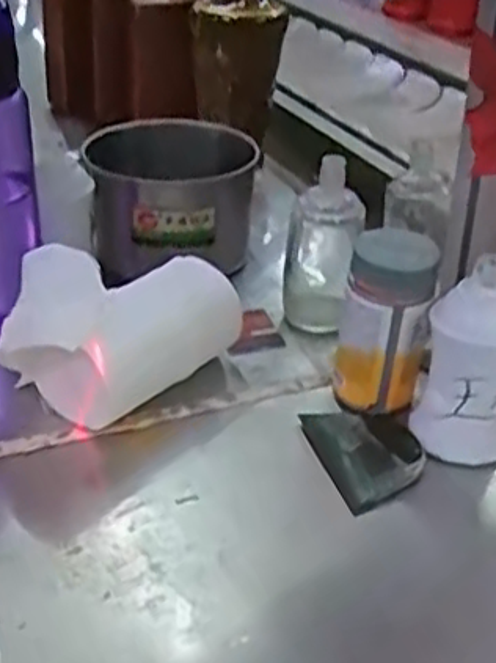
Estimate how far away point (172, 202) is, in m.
0.691
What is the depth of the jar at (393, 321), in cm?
55.7
